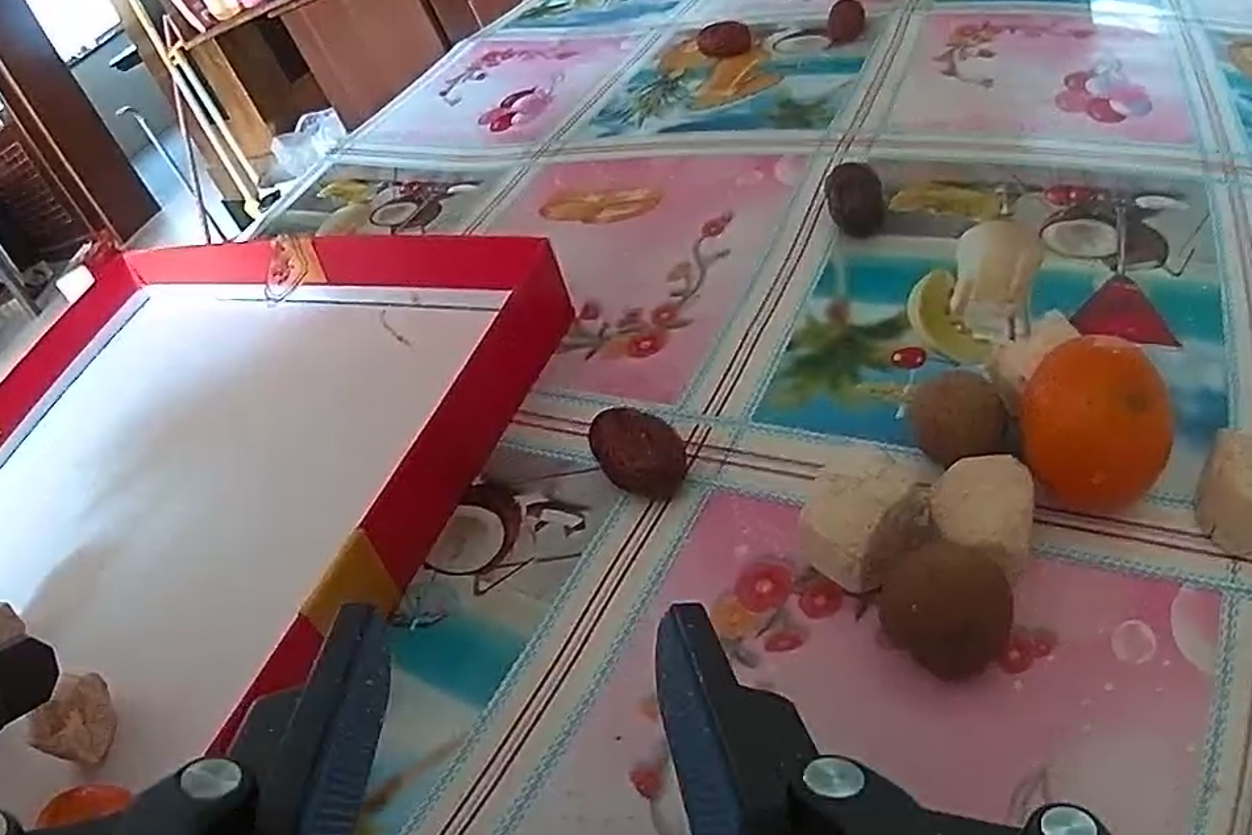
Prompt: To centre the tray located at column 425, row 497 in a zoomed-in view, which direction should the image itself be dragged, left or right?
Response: right

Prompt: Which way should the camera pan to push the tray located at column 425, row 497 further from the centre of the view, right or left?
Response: right

